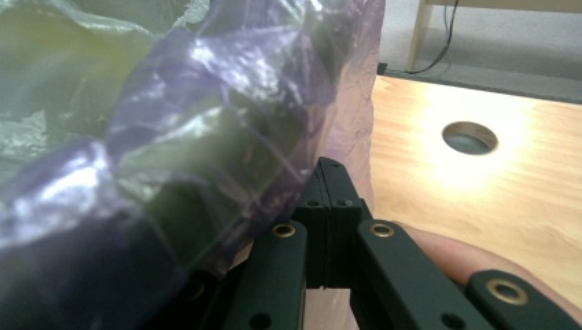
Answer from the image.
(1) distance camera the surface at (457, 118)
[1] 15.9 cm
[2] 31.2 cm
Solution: [2]
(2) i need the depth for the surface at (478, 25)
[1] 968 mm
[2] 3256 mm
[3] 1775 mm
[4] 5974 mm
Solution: [3]
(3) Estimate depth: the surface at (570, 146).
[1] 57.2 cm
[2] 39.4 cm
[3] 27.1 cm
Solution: [3]
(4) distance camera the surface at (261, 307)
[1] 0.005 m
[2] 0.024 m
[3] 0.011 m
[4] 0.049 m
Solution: [4]
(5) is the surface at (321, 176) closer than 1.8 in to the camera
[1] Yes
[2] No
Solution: [2]
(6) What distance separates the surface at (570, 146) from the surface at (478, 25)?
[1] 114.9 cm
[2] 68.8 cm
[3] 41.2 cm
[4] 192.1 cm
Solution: [4]
